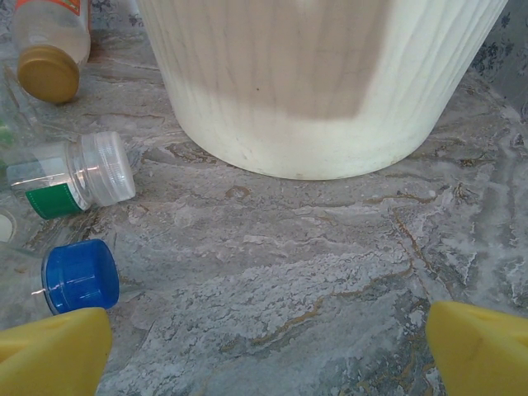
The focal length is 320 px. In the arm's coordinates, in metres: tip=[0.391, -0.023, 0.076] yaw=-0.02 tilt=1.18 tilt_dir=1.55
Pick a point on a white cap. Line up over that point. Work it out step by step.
White cap: pixel (107, 164)
Where the gripper would land: (268, 375)
Gap right in the image ≈ -0.082 m
Gap up in the image ≈ 0.089 m
Image right, in the arm's axes = (cos(yaw), sin(yaw)) = (cos(-0.02), sin(-0.02)) = (1.000, -0.020)
Image up, in the arm's axes = (-sin(yaw), cos(yaw)) = (0.020, 1.000)
Move = gap right × image right + gap up × image up = -0.082 × (1.000, -0.020) + 0.089 × (0.020, 1.000) = (-0.080, 0.091) m
Target = tip + move = (0.391, -0.023) + (-0.080, 0.091) = (0.311, 0.068) m
Distance to move = √((-0.080)² + 0.091²) = 0.121 m
Lined up before the move (within 0.02 m)? 0.121 ≥ 0.02, so no
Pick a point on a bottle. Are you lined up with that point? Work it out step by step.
Bottle: pixel (50, 29)
Where the gripper would land: (268, 375)
Gap right in the image ≈ -0.180 m
Gap up in the image ≈ 0.254 m
Image right, in the arm's axes = (cos(yaw), sin(yaw)) = (cos(-0.02), sin(-0.02)) = (1.000, -0.020)
Image up, in the arm's axes = (-sin(yaw), cos(yaw)) = (0.020, 1.000)
Move = gap right × image right + gap up × image up = -0.180 × (1.000, -0.020) + 0.254 × (0.020, 1.000) = (-0.175, 0.258) m
Target = tip + move = (0.391, -0.023) + (-0.175, 0.258) = (0.216, 0.235) m
Distance to move = √((-0.175)² + 0.258²) = 0.312 m
Lined up (within 0.02 m)? 0.312 ≥ 0.02, so no
